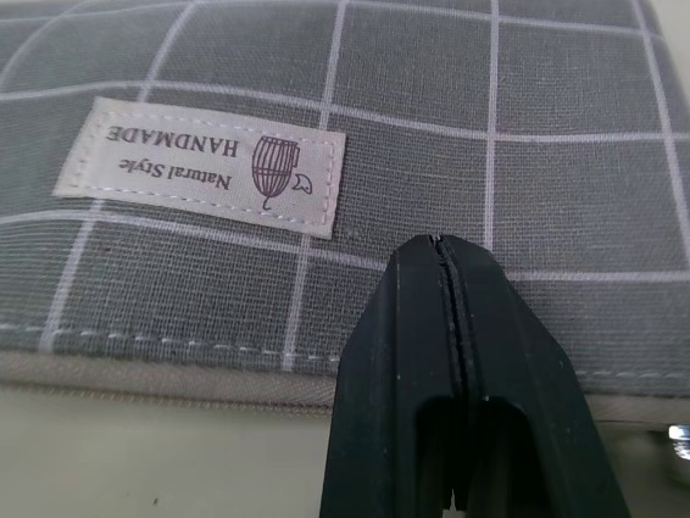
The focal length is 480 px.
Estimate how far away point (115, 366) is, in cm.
8.2
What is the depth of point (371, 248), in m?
0.097
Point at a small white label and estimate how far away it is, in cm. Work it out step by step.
Pixel: (201, 163)
Opposite edges: (73, 144), (338, 186)
Size in the image = sqrt((338 - 73)^2 + (186 - 144)^2) = 268 px
True size ≈ 5.9 cm
Depth = focal length * true size / size in the image = 480 * 5.9 / 268 = 10.6 cm
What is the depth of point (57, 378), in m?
0.084
